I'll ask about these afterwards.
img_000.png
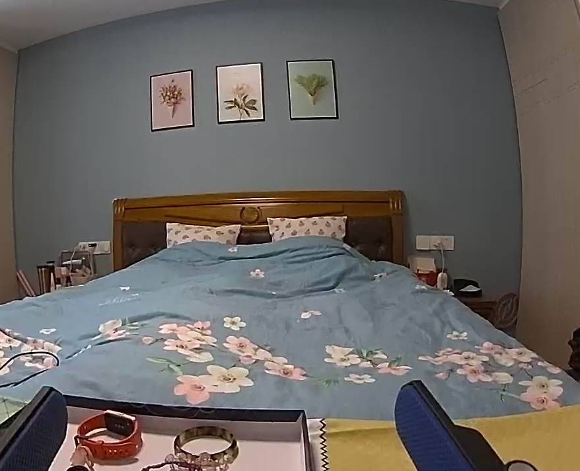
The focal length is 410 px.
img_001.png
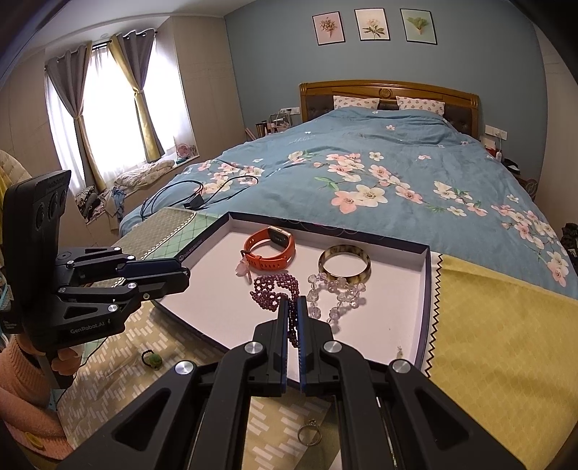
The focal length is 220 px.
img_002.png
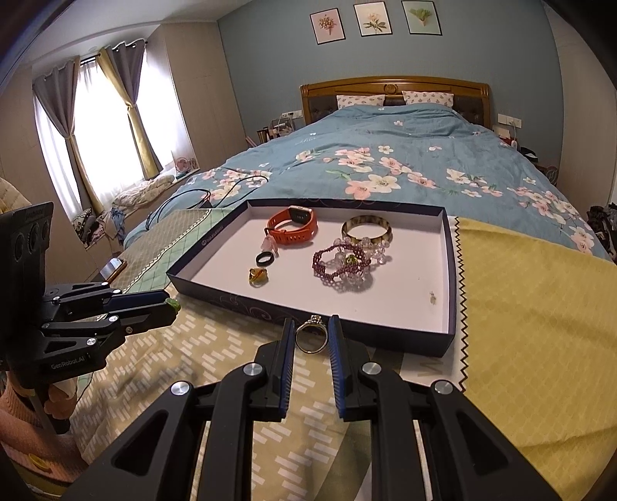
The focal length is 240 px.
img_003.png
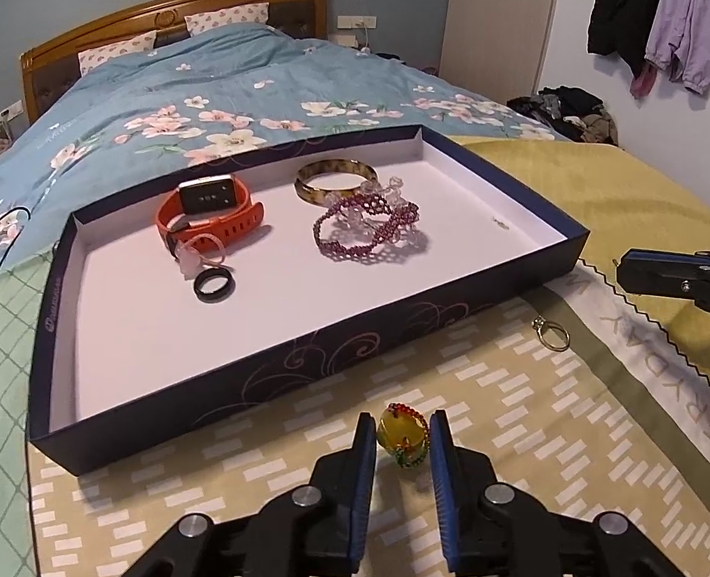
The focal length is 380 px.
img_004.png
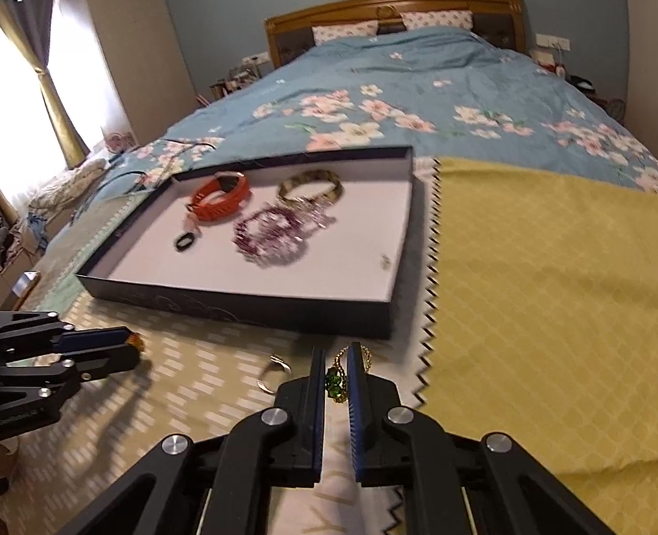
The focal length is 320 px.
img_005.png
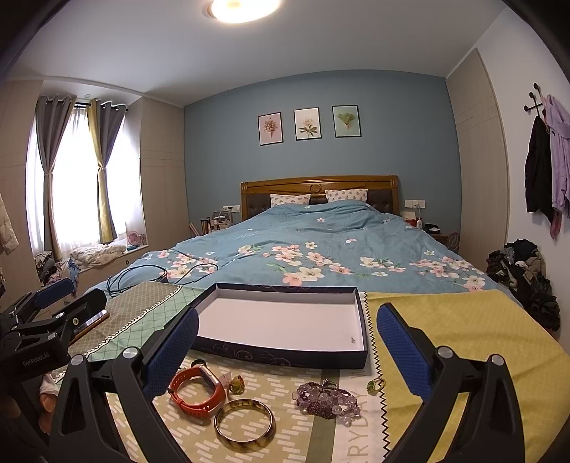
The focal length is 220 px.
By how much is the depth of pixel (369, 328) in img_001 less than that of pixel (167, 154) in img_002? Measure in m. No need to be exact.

1.9 meters.

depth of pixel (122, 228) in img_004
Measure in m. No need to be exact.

~0.3 meters.

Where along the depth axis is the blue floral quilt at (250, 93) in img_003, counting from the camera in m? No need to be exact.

~0.9 meters.

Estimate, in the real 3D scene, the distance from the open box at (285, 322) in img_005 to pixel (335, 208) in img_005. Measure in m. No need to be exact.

~1.8 meters.

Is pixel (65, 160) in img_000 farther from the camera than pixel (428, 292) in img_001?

Yep.

